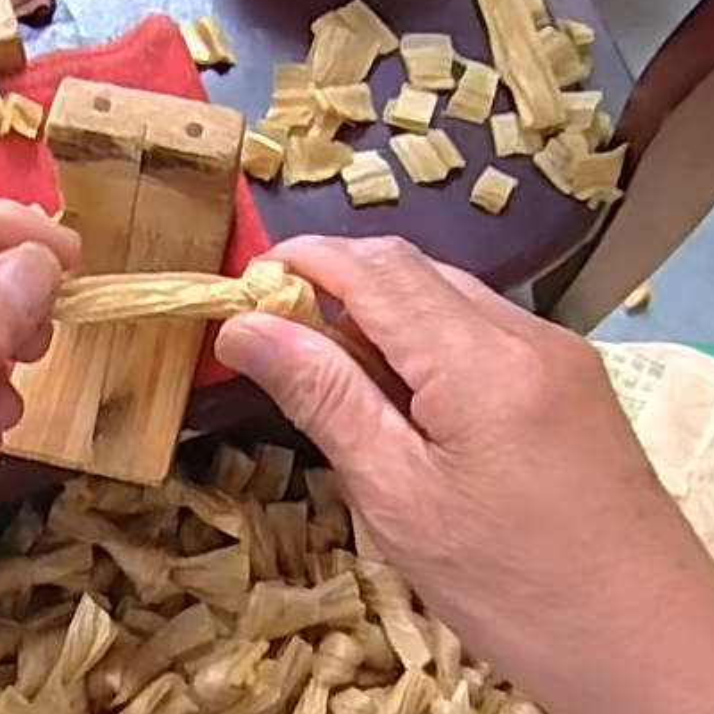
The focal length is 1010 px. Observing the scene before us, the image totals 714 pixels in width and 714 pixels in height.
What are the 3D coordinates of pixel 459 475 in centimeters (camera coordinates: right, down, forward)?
(2.2, 2.6, 24.0)

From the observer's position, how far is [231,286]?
27.2 centimetres

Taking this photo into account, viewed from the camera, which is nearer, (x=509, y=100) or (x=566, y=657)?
(x=566, y=657)

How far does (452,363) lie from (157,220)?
0.499 feet

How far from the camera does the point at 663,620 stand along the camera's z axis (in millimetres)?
236

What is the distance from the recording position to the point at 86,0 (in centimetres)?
40.3

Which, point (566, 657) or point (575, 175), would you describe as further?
point (575, 175)

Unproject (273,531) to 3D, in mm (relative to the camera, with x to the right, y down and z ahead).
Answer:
(-37, 74, 442)

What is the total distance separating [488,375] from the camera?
9.42 inches

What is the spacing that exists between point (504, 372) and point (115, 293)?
10.2cm

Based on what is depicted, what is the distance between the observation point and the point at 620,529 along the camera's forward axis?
0.240 m

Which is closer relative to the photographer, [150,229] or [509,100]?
[150,229]

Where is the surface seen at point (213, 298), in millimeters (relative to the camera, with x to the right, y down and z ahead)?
(-39, -16, 269)

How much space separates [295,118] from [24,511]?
0.198 m

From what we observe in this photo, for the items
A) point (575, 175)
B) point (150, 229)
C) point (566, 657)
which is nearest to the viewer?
point (566, 657)

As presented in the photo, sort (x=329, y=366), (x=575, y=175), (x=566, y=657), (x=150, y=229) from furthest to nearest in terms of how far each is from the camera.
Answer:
1. (x=575, y=175)
2. (x=150, y=229)
3. (x=329, y=366)
4. (x=566, y=657)

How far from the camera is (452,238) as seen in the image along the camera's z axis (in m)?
0.397

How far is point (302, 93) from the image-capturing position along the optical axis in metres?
0.397

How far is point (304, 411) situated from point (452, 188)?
0.174 meters

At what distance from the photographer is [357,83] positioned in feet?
1.339

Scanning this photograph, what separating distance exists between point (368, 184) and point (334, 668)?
193 millimetres

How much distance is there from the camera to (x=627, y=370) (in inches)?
28.09

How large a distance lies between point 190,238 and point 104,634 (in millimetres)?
154
